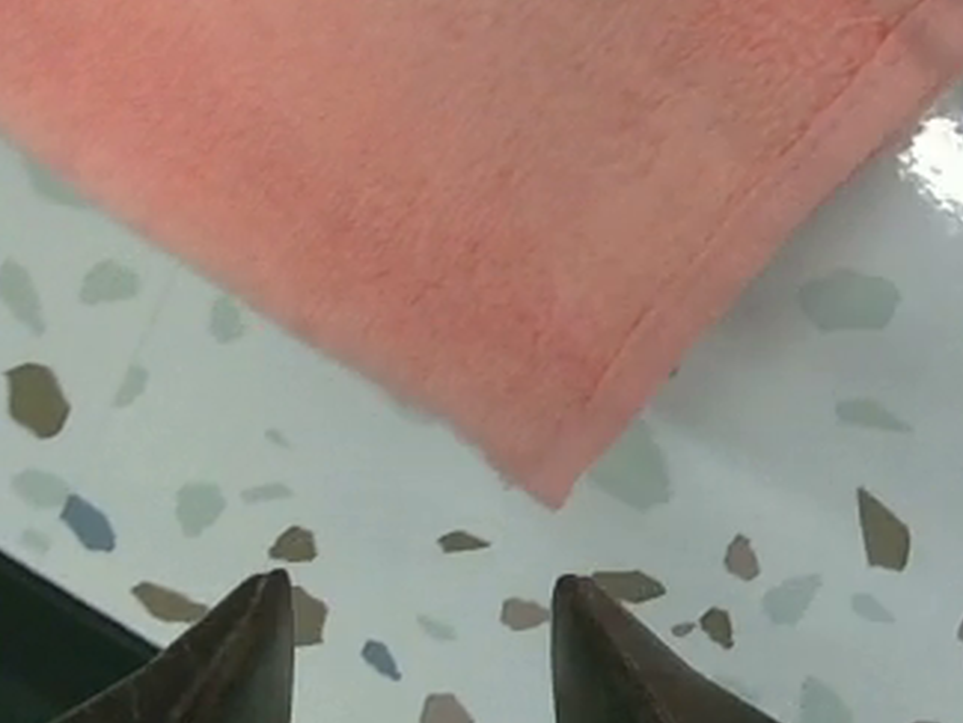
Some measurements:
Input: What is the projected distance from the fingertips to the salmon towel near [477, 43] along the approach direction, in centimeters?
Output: 6.1 cm
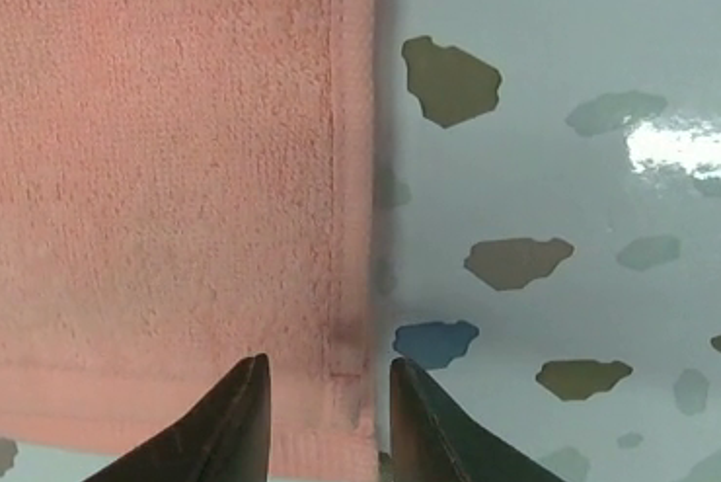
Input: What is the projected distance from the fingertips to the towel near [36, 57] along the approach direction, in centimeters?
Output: 5.6 cm
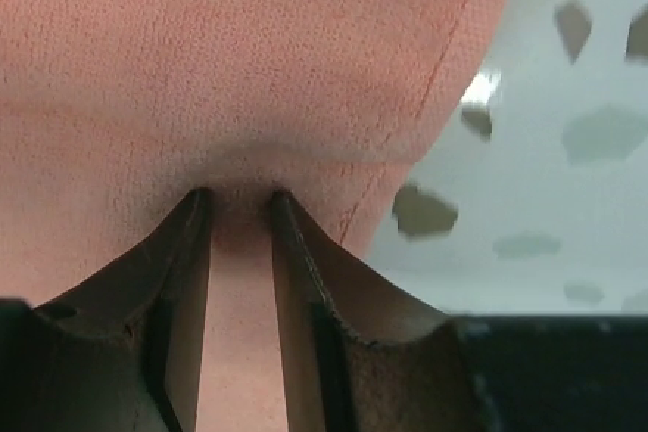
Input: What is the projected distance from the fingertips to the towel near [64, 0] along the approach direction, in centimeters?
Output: 2.1 cm
